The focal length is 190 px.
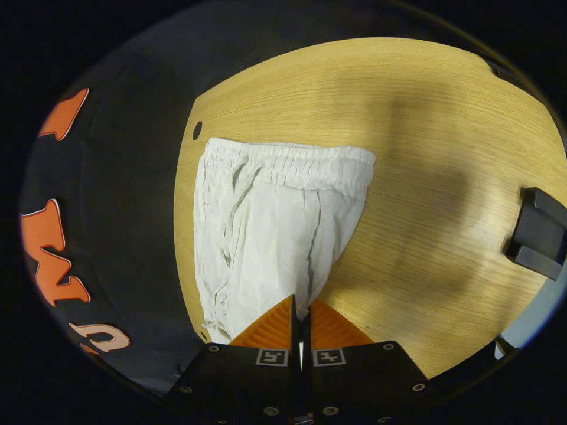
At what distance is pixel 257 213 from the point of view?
0.216m

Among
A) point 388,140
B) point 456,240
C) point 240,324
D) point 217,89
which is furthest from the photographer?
point 217,89

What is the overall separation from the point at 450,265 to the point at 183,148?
0.650m

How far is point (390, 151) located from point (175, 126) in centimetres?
63.1

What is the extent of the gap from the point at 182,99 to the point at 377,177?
657 mm

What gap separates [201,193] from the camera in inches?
13.11

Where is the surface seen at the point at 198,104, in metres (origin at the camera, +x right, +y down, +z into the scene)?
(-0.273, -0.384, 0.457)

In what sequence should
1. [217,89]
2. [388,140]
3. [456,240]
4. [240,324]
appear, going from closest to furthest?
[456,240], [388,140], [240,324], [217,89]

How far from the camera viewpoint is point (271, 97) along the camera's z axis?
229 mm

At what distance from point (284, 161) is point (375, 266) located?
5.83 inches

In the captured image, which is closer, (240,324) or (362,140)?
(362,140)

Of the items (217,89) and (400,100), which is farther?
(217,89)

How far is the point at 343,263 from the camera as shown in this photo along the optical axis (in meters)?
0.163

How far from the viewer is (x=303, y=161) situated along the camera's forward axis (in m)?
0.180

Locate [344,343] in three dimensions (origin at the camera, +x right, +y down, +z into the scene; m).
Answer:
(0.029, 0.076, 0.070)

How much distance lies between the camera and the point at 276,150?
0.670 feet

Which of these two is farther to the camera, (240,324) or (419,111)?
(240,324)

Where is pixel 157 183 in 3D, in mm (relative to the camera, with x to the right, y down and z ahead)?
(-405, -105, 501)

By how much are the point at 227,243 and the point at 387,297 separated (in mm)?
220

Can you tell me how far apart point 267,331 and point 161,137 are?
2.102 feet

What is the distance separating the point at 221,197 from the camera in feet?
0.910

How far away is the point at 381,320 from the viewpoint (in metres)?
0.133

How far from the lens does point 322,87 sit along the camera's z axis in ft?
0.558
